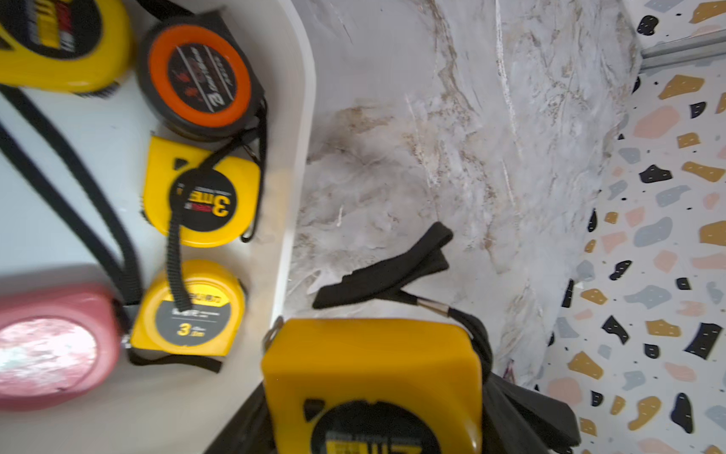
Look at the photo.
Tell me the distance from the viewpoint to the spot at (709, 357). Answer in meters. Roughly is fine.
It's about 0.40 meters away.
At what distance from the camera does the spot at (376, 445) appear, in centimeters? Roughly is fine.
Approximately 7 centimeters.
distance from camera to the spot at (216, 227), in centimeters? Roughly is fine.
The camera is 18 centimeters from the spot at (216, 227).
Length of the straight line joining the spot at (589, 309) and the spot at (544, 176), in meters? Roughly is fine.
Close to 0.31 meters.
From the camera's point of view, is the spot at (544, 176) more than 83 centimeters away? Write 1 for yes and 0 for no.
0
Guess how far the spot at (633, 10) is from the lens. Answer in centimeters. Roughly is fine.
Looks like 44 centimeters.
